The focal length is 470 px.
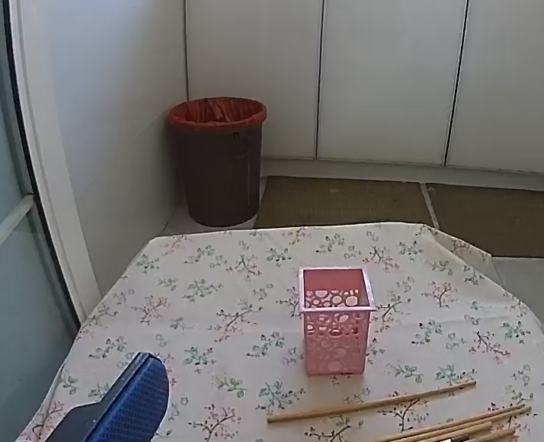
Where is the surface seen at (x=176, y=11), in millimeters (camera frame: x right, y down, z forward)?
(-285, -575, 1199)

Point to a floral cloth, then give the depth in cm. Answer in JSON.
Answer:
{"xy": [179, 318], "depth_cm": 60.9}

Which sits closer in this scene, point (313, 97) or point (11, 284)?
point (11, 284)

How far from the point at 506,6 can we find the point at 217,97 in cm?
87.1

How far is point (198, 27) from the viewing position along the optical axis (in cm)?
128.3

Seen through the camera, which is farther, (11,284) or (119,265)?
(119,265)

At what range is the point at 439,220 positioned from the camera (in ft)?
4.196

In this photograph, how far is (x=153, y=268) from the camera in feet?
2.295

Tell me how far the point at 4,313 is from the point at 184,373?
225mm

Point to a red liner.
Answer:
[219,110]

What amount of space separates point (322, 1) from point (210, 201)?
626mm

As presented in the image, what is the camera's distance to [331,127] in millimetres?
1392

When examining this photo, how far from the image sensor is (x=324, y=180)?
4.897 feet

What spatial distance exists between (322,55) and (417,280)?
0.844 metres

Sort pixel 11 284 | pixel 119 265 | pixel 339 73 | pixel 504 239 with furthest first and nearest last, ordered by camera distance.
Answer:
pixel 339 73, pixel 504 239, pixel 119 265, pixel 11 284

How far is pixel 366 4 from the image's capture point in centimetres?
118.0

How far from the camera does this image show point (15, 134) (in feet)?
1.553

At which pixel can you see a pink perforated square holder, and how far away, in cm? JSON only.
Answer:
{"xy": [335, 319], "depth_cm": 47.0}

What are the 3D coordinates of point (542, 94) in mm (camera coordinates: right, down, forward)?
(803, -393, 1217)

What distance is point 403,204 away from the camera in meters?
1.359
